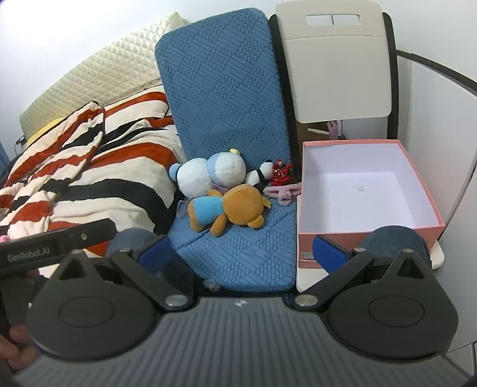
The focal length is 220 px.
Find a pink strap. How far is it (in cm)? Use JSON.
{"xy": [283, 192], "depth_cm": 56.2}
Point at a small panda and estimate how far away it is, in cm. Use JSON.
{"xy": [259, 176], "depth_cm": 62.1}
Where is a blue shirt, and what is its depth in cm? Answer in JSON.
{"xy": [207, 210], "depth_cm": 52.2}
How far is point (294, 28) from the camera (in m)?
0.408
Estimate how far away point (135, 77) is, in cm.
95.2
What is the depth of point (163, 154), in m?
0.655
